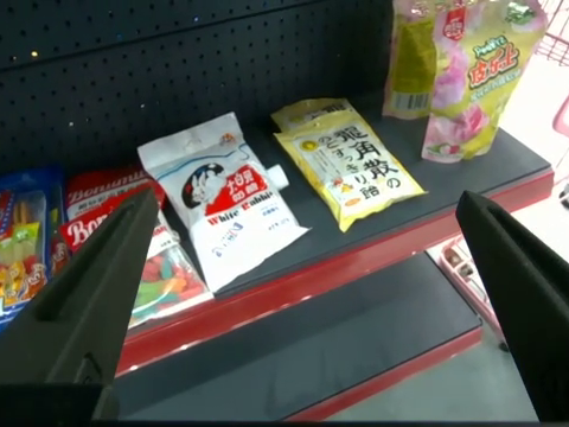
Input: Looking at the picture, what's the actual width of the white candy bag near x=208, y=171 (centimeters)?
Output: 12.1 cm.
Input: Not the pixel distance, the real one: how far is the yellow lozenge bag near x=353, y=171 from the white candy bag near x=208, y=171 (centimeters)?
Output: 19.0 cm.
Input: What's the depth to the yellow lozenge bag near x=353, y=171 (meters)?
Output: 0.518 m.
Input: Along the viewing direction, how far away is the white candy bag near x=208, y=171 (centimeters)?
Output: 49.2 cm.
